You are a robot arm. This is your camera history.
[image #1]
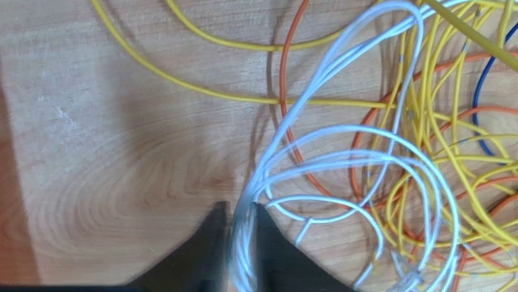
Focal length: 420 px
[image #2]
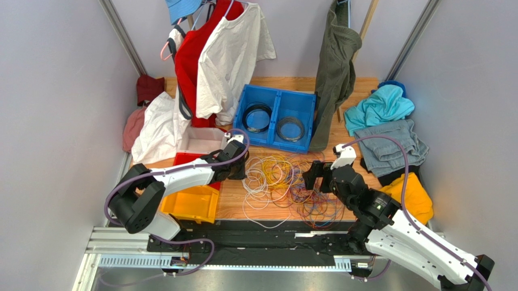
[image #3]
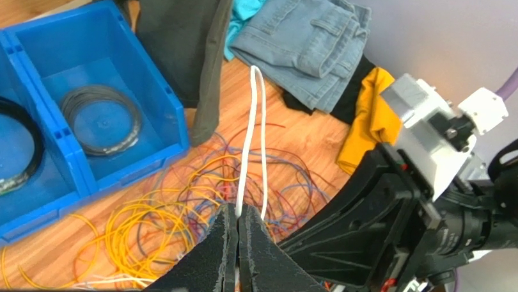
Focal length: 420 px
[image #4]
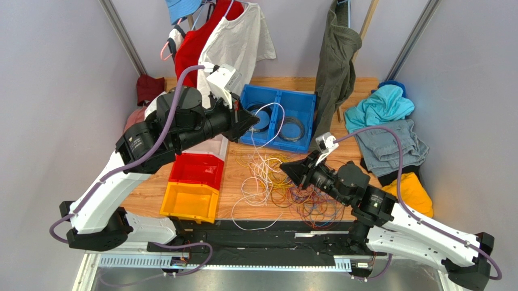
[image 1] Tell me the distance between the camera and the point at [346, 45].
Around 6.4 inches
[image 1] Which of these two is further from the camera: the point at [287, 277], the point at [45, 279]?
The point at [45, 279]
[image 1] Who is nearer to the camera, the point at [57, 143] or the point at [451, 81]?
The point at [57, 143]
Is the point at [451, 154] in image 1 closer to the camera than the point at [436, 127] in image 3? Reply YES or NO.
YES
